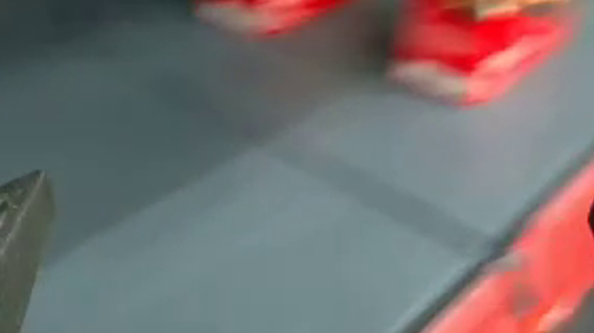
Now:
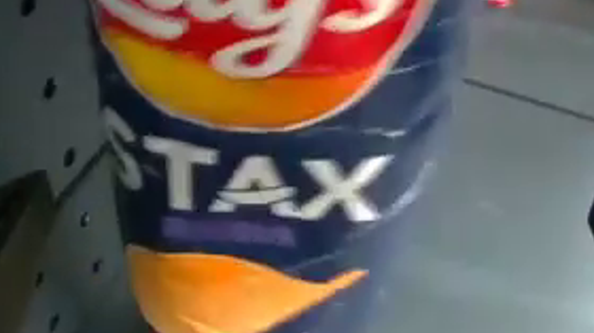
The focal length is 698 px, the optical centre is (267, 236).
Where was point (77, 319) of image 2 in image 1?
out of view
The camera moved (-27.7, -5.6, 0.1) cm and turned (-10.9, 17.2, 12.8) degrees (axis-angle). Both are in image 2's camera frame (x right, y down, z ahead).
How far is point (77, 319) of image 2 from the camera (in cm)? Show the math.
Match in image 1: out of view, so can't triangulate
Depth by eye ≈ 21.5 cm
